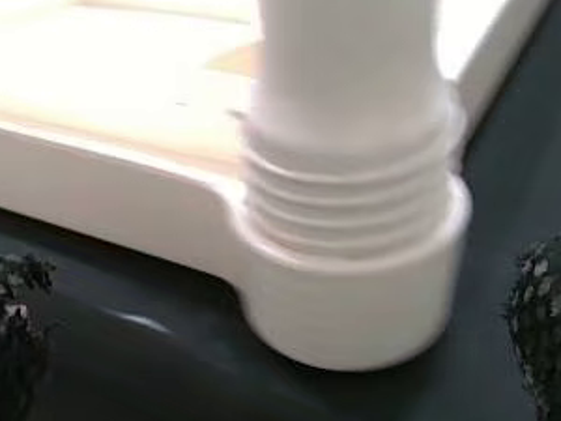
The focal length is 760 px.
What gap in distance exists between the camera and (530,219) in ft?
0.698

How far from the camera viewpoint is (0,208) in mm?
227

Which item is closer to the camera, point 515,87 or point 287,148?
point 287,148

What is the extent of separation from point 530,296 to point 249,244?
0.079m

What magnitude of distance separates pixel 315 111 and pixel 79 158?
0.077 meters

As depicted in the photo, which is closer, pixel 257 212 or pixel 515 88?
pixel 257 212

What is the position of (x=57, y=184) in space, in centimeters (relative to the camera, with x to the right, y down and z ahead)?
(-6.2, -0.7, 20.7)

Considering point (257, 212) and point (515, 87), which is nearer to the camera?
point (257, 212)

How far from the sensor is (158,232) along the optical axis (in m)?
0.195

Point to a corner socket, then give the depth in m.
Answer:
(352, 244), 0.153 m

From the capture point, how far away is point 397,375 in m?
0.168

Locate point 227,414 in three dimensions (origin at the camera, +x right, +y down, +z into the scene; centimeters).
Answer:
(-1.2, 4.7, 17.3)

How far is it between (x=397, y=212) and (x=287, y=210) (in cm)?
2.2

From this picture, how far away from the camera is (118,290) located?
0.638ft

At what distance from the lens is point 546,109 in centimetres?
26.0

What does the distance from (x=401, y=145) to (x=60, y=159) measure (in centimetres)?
9.7

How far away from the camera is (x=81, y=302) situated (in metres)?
0.192

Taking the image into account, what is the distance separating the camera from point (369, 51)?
0.139 m
